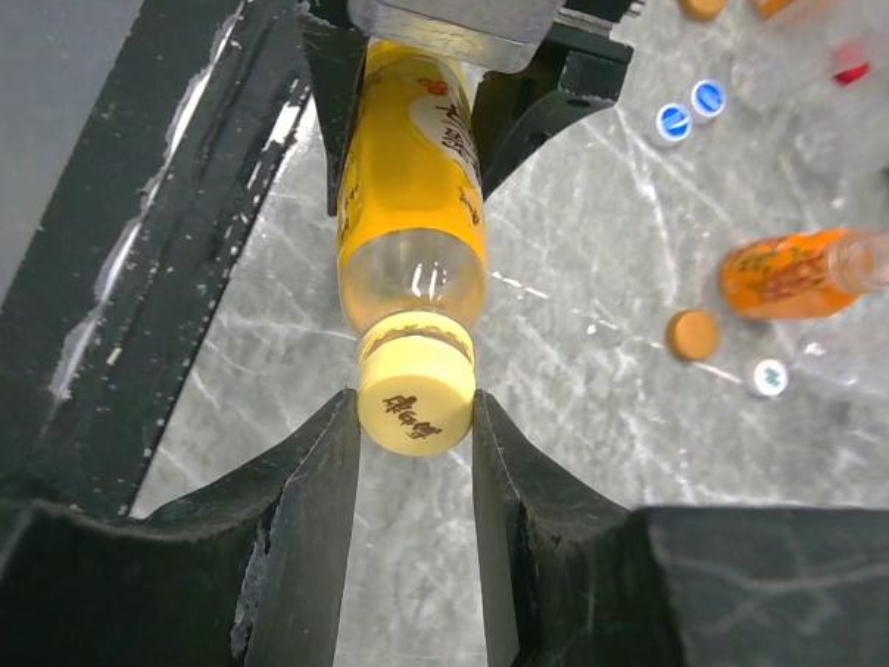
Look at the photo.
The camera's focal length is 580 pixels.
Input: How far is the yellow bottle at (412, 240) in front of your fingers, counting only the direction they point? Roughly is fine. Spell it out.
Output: Four centimetres
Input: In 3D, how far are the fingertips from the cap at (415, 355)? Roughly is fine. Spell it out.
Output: Two centimetres
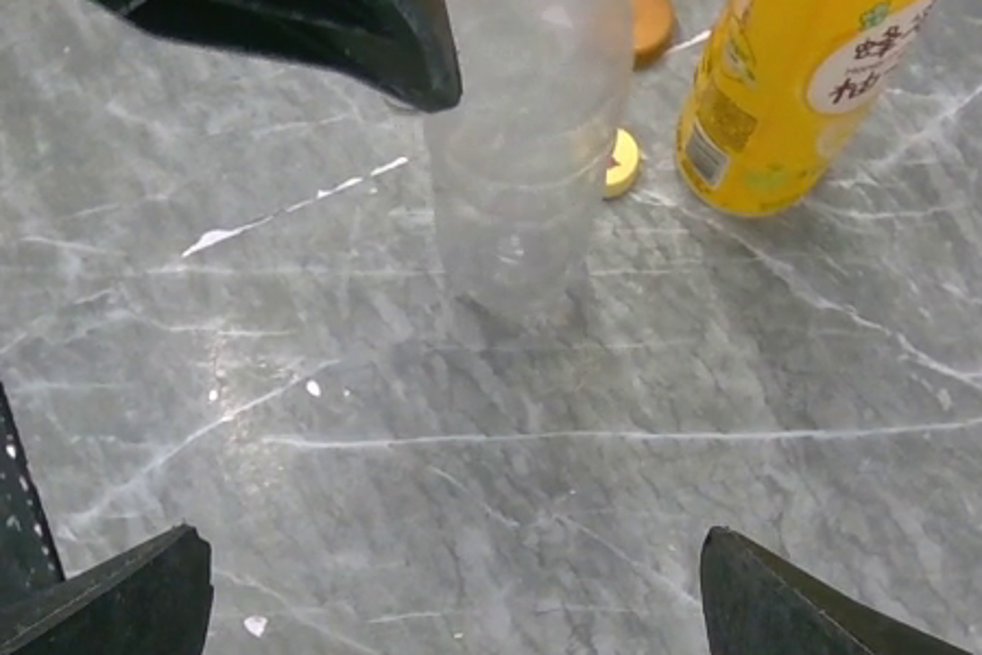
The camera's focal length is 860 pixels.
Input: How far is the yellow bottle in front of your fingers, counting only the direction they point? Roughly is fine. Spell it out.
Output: Eighteen centimetres
